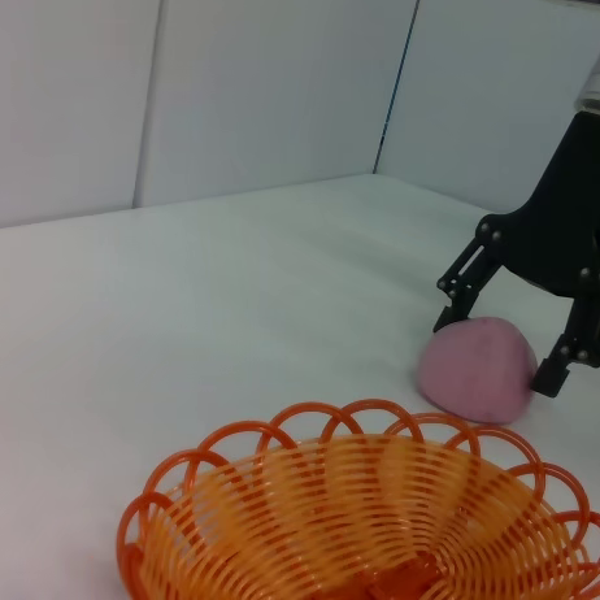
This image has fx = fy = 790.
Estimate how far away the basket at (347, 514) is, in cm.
28.5
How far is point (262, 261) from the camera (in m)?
0.555
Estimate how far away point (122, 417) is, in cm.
34.2
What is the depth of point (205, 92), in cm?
60.4
